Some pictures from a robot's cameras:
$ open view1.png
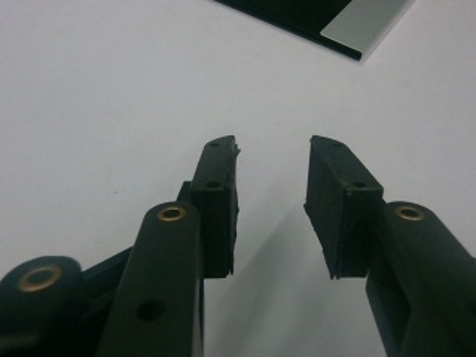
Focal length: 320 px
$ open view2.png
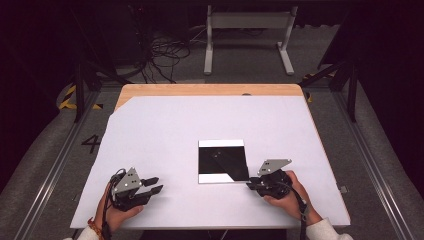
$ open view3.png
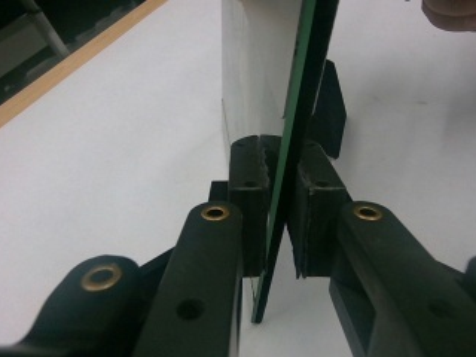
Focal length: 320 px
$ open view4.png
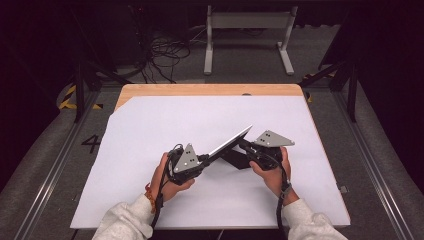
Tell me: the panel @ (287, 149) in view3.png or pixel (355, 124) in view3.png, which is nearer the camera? the panel @ (287, 149) in view3.png
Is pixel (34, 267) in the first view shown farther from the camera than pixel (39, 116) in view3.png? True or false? false
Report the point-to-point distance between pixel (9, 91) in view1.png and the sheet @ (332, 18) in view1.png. 19.7 centimetres
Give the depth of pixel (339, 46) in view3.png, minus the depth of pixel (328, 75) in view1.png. 13.4 centimetres
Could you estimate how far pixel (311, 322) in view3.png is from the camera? 15.9 centimetres
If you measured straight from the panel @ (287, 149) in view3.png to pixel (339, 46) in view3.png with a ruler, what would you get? 27.7 centimetres
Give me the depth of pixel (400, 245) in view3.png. 6.5 centimetres
